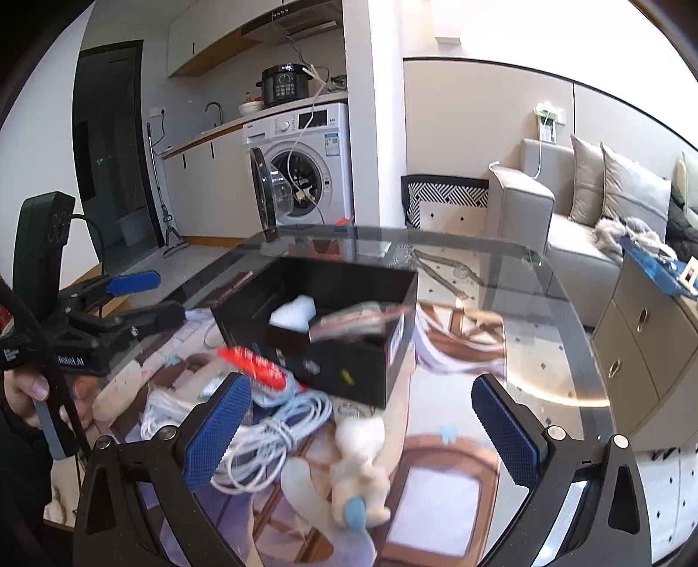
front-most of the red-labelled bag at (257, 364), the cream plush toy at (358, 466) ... The cream plush toy
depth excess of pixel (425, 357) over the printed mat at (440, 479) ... 0.106 m
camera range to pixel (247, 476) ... 0.164 m
